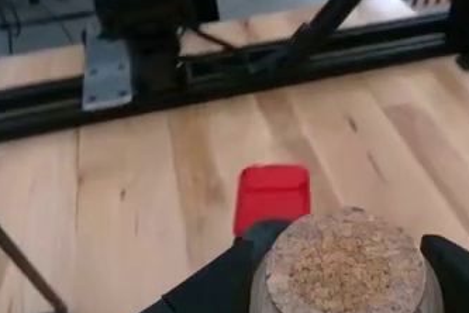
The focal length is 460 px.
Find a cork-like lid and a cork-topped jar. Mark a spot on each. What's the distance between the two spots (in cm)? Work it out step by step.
Cork-like lid: at (344, 265), depth ≈ 8.4 cm
Cork-topped jar: at (347, 299), depth ≈ 7.9 cm
Difference across the image ≈ 0.5 cm
Depth difference = 8.4 - 7.9 = 0.5 cm
Total distance = sqrt(difference across the image^2 + depth difference^2) = sqrt(0.5^2 + 0.5^2) = 0.7 cm
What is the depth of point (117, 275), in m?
0.352
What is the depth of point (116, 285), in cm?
34.4
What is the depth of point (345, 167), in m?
0.431
